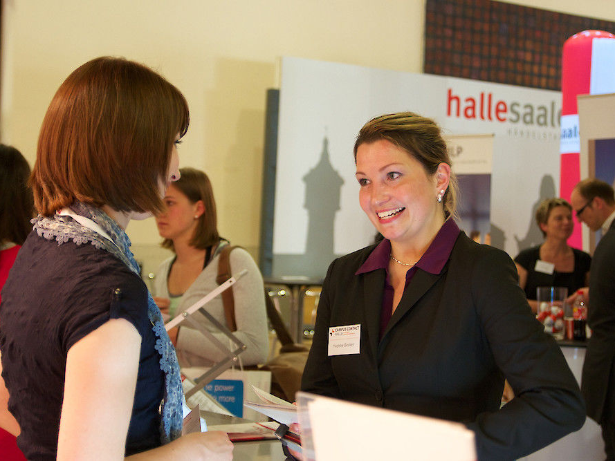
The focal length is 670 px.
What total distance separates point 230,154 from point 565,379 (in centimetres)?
562

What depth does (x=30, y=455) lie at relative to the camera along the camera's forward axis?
43.0 inches

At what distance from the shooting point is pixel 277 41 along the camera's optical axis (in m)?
6.89

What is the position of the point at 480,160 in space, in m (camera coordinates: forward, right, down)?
(6.33, 1.65, -0.67)

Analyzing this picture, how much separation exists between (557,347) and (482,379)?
0.18m

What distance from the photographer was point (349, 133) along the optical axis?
6.60m

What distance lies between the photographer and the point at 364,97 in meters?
6.65

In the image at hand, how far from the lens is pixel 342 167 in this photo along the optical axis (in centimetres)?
657

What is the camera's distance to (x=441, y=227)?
1.72m

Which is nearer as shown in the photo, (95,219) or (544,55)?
(95,219)

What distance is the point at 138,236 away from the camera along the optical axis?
6281mm

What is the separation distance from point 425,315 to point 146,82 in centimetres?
81

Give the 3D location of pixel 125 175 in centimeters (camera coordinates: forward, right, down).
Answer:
(111, -30, -9)

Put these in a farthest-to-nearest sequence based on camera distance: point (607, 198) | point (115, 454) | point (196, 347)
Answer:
point (607, 198) > point (196, 347) > point (115, 454)

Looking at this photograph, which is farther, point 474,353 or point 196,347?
point 196,347

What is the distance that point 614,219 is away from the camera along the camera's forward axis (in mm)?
3691

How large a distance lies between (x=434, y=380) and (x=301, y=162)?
502 centimetres

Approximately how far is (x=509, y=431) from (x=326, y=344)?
53cm

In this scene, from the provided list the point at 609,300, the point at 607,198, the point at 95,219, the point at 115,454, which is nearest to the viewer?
the point at 115,454

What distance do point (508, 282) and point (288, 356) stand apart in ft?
4.94

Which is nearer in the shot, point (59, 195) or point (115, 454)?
point (115, 454)

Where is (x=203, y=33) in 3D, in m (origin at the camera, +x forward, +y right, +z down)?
(6.55, -1.02, -1.93)

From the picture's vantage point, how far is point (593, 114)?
187 inches
